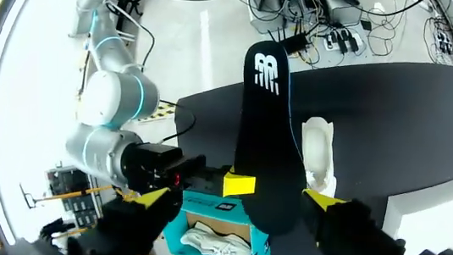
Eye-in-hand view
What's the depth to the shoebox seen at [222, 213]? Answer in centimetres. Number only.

49.3

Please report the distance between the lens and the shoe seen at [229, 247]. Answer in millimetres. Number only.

561

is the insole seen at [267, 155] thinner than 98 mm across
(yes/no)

yes

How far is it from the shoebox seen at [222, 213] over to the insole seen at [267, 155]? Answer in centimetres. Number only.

36.9

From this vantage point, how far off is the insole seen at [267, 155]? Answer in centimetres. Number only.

20.7

